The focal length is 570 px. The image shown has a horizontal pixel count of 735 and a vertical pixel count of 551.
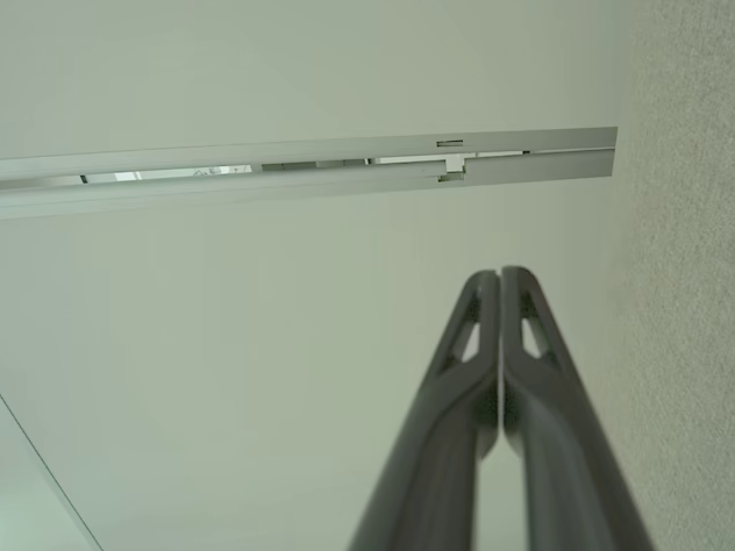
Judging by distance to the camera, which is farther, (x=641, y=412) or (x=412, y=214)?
(x=412, y=214)

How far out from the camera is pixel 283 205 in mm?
827

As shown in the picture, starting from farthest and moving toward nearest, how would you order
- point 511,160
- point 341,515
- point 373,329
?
point 341,515, point 373,329, point 511,160

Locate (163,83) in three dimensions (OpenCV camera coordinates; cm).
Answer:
(-24.9, -23.9, 75.2)

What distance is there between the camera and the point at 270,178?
0.805 m

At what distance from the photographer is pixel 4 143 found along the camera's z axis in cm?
82.4

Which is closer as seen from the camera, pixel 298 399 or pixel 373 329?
pixel 373 329

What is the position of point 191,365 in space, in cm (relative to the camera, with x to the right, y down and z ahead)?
(-27.8, 14.3, 100.8)

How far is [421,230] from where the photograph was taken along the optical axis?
0.826 metres

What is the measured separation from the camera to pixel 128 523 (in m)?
1.259

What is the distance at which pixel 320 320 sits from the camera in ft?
3.067

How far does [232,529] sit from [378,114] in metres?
0.921

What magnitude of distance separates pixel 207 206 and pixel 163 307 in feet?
0.647

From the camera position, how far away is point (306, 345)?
965 mm

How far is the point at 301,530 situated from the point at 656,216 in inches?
44.75

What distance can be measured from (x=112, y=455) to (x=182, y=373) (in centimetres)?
25.0

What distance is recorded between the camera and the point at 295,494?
3.878ft

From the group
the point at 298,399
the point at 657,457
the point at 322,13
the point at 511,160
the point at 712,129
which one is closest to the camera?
the point at 712,129

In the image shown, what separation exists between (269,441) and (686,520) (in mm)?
895

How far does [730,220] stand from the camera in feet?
0.701

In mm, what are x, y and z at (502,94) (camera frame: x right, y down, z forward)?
(169, -230, 702)

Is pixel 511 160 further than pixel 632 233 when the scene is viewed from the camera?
Yes

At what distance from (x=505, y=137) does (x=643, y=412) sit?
47.4 cm
